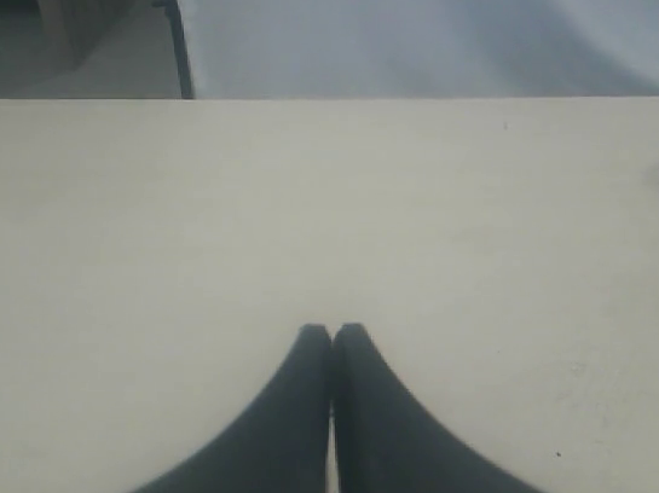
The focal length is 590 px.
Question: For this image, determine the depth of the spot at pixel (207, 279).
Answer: About 413 millimeters.

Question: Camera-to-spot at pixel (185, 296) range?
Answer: About 400 millimeters.

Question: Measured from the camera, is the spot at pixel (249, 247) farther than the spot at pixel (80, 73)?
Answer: No.

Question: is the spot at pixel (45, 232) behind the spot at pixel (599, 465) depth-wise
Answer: Yes.

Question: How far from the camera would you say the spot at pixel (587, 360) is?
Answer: About 352 millimeters.

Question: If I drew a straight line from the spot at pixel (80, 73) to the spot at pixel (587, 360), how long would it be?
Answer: About 2403 millimeters.

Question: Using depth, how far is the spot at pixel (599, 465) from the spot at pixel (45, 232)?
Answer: About 399 millimeters.

